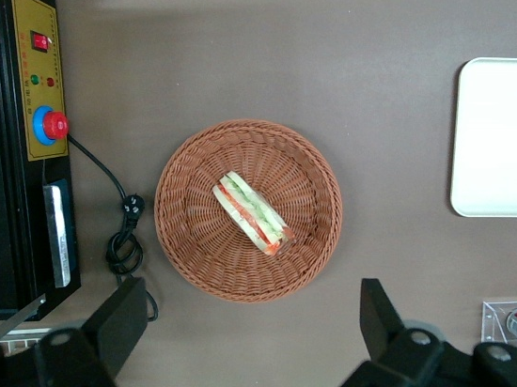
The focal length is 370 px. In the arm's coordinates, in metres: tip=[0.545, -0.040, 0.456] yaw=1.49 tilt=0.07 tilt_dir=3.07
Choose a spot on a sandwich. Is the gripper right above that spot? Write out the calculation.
Sandwich: pixel (253, 214)
Spot straight below the gripper: (275, 173)
Gap right in the image ≈ -0.030 m
Gap up in the image ≈ -0.051 m
Image right, in the arm's axes = (cos(yaw), sin(yaw)) = (cos(1.49), sin(1.49)) = (0.081, 0.997)
Image up, in the arm's axes = (-sin(yaw), cos(yaw)) = (-0.997, 0.081)
Move = gap right × image right + gap up × image up = -0.030 × (0.081, 0.997) + (-0.051) × (-0.997, 0.081) = (0.048, -0.034) m
New position = tip + move = (0.545, -0.040) + (0.048, -0.034) = (0.593, -0.074) m
Length of the move = √(0.048² + (-0.034)²) = 0.059 m
Lined up (within 0.02 m)? 0.059 ≥ 0.02, so no
